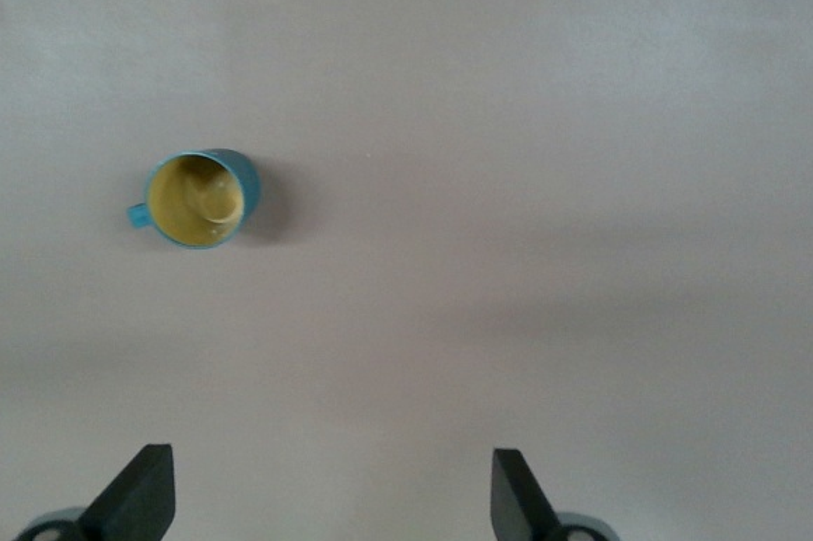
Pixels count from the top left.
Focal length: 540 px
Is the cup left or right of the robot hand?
left
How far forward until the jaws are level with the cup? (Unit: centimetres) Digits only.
37.8
